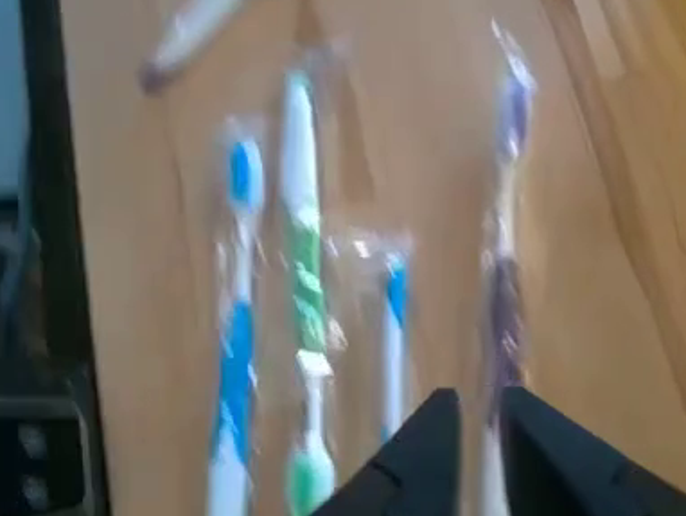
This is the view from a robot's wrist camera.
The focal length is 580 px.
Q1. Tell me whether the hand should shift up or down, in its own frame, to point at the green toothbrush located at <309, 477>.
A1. Go down.

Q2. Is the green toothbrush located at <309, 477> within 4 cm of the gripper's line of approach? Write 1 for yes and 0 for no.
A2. 0

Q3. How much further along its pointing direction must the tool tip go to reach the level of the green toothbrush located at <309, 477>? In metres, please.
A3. The green toothbrush located at <309, 477>: 0.072 m.

